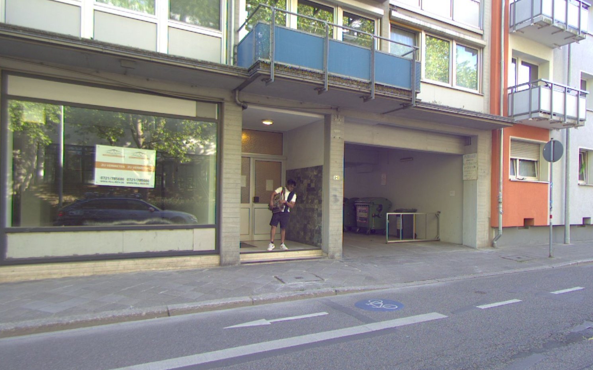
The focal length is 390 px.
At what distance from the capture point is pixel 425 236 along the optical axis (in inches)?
513

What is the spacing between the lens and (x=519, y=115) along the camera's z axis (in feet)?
38.1

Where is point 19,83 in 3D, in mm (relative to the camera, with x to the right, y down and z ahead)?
(-4569, -1619, 6972)

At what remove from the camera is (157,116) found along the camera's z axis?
26.7 ft

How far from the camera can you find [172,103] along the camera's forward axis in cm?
801

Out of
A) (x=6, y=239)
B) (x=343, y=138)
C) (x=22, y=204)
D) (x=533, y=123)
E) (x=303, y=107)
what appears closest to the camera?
(x=6, y=239)

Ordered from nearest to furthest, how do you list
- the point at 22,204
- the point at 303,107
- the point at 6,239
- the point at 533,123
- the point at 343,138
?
1. the point at 6,239
2. the point at 303,107
3. the point at 343,138
4. the point at 22,204
5. the point at 533,123

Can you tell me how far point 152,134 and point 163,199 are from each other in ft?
18.5

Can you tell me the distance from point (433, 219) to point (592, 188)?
6.83m

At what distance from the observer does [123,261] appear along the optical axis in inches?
297

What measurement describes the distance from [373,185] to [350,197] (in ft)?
3.57

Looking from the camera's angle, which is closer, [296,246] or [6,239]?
[6,239]

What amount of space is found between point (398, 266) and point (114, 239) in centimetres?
574

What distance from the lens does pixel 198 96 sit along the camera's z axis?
8097mm

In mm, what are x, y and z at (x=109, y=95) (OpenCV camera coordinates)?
(-3402, -1571, 7551)

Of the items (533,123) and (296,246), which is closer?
(296,246)

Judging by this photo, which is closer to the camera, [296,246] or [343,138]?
[296,246]

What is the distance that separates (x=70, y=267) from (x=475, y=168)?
10.7 m

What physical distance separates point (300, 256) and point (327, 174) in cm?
198

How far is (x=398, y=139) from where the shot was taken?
436 inches

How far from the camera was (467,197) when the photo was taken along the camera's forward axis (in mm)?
11953

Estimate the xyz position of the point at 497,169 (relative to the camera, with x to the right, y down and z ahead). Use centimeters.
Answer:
(622, -46, 1171)

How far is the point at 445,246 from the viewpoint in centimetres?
1119
